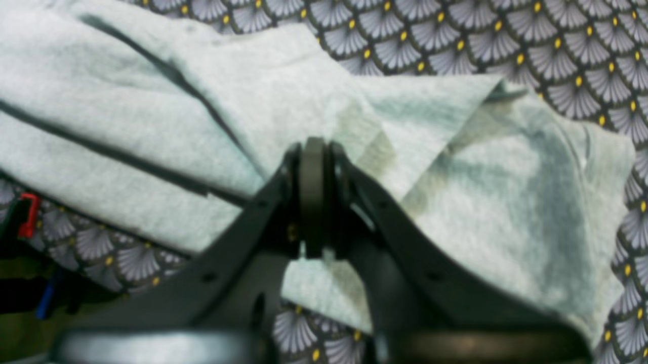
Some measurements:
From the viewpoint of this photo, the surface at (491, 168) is 14.1 centimetres away.
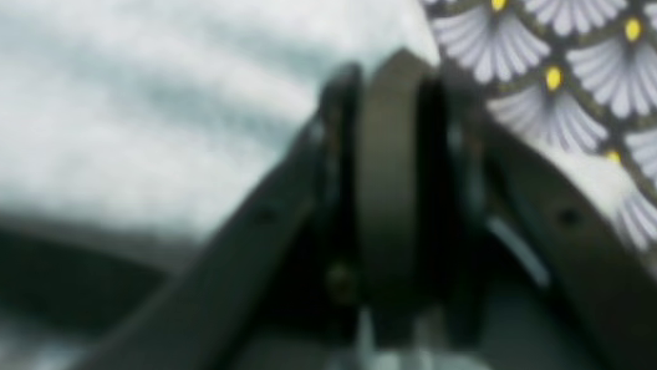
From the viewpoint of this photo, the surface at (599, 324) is 6.4 centimetres away.
